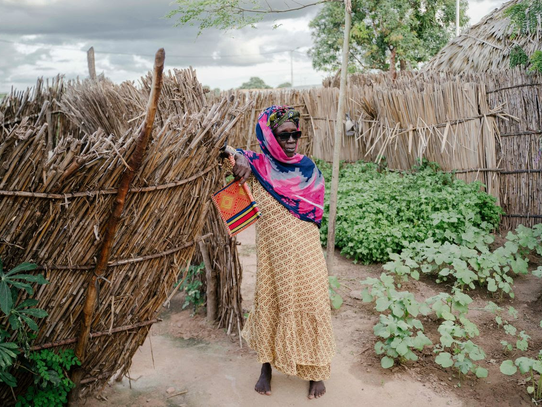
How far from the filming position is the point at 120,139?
7.11 ft

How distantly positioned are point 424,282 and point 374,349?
142 centimetres

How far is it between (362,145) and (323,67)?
525 inches

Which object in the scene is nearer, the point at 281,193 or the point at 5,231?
the point at 5,231

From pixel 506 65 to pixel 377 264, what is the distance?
3637 millimetres

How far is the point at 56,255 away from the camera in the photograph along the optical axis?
228 cm

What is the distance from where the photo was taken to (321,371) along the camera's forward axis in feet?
9.70

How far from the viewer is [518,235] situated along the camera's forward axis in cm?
460

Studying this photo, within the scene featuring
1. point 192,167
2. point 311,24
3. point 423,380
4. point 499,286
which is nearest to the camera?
point 192,167

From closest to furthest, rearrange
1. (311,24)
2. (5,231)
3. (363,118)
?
(5,231)
(363,118)
(311,24)

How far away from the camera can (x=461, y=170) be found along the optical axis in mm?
6185

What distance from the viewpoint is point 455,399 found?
2.91m

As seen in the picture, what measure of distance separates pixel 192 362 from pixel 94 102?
3.70 m

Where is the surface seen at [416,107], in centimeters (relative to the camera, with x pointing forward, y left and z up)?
(651, -205, 135)

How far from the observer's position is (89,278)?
7.99 feet

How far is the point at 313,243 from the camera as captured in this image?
2.88 metres

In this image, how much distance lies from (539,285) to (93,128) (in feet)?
17.9

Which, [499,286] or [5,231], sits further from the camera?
[499,286]

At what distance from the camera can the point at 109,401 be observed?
2941mm

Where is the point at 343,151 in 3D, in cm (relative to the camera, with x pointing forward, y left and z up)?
(827, -129, 92)

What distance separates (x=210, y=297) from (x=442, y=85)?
4.27 meters

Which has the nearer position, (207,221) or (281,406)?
(281,406)

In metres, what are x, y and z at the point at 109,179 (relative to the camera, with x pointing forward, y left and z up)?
(2.24, 0.77, 0.12)
